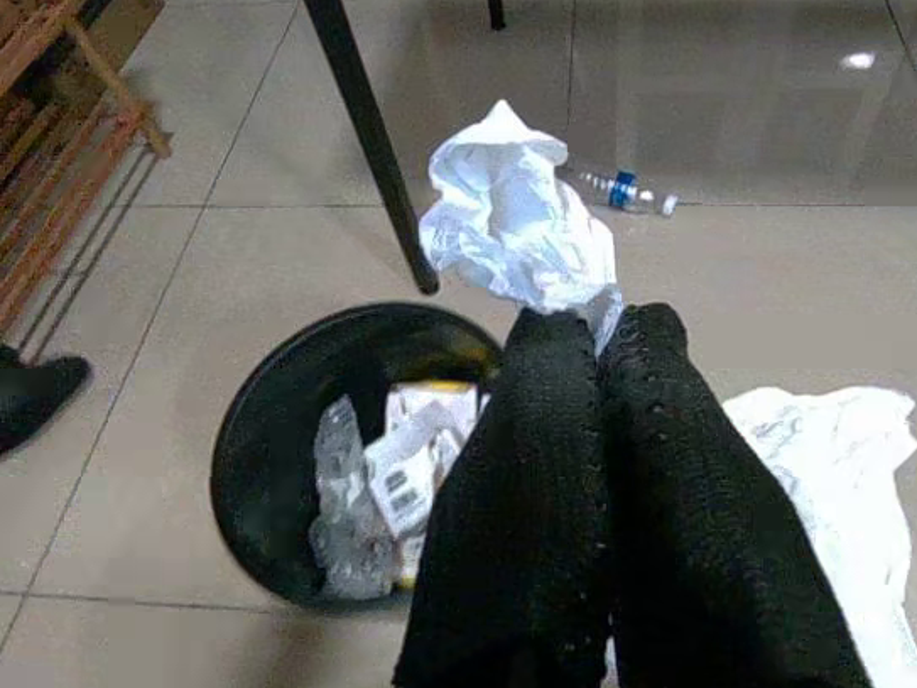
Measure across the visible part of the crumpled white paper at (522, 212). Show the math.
Actual size ≈ 3.0 cm
Edges: (428, 165), (615, 259)
Apparent size = √((615 - 428)² + (259 - 165)²) = 209 px
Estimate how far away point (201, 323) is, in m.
0.898
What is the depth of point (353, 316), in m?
0.587
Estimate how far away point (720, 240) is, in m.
0.895
